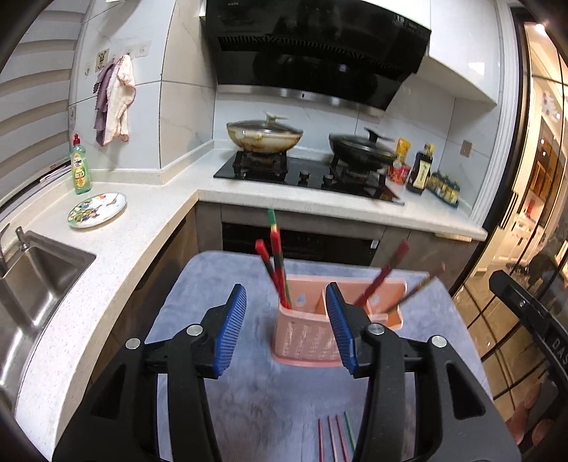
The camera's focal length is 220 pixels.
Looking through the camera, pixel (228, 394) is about 24.7 centimeters away.
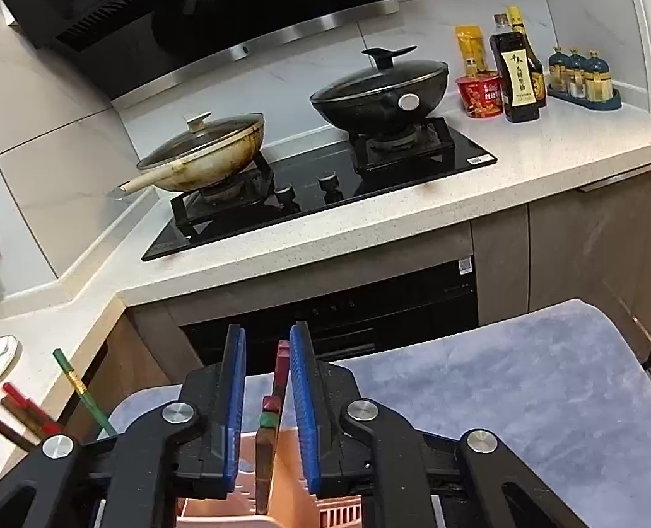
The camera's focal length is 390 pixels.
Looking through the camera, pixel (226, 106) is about 107.0 centimeters away.
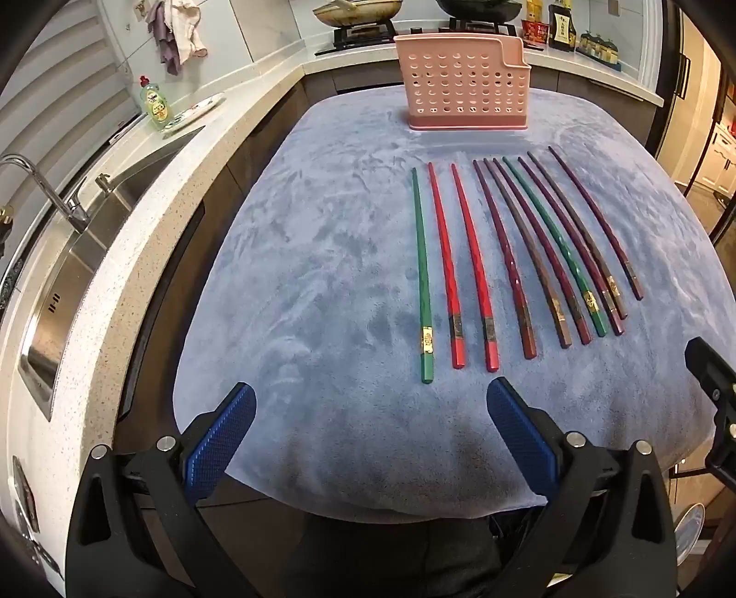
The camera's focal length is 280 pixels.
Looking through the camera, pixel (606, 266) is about 18.8 centimeters away.
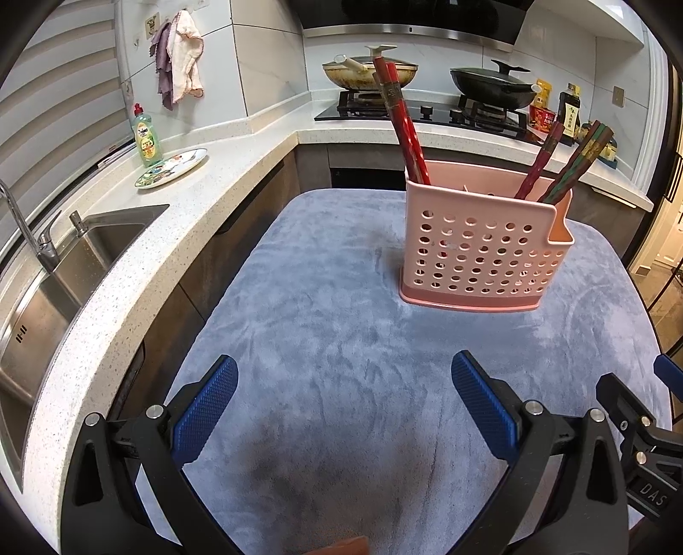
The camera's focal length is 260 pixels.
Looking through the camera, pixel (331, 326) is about 27.6 centimeters away.
